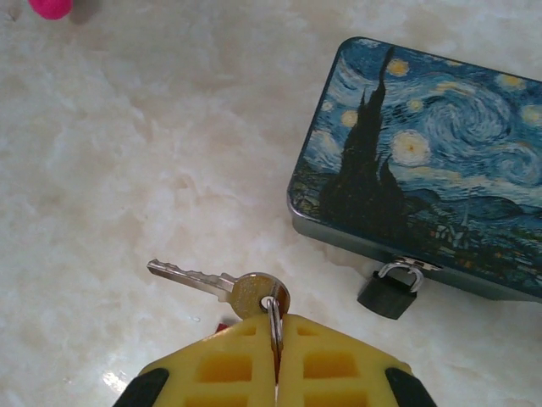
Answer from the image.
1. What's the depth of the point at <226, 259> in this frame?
26.4 cm
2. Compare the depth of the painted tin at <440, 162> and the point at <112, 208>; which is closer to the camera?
the painted tin at <440, 162>
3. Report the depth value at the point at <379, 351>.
7.1 cm
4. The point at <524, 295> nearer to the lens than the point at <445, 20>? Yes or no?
yes
